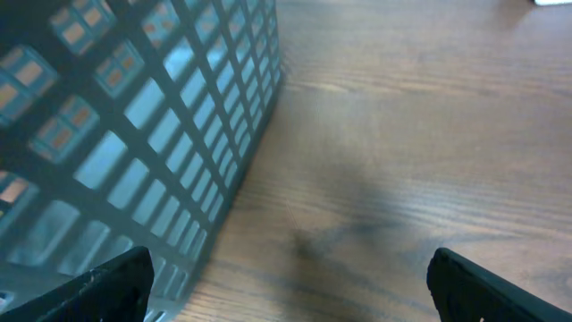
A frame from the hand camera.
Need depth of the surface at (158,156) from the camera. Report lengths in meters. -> Roughly 0.169m.
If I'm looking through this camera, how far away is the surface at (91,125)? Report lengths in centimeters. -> 12.2cm.
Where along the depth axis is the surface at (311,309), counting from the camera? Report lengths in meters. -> Roughly 0.255m.
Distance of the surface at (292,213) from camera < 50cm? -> yes
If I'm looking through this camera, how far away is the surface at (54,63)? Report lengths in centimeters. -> The surface at (54,63) sits about 10.2cm away.
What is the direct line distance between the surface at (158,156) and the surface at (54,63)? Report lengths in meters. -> It comes to 0.075m.
